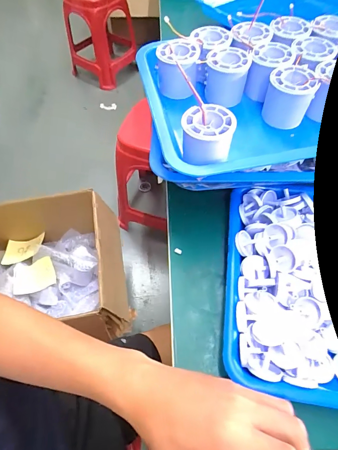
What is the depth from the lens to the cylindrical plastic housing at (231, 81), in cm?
39.2
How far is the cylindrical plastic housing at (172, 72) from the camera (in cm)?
39.8
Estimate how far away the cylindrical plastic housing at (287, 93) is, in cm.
36.2
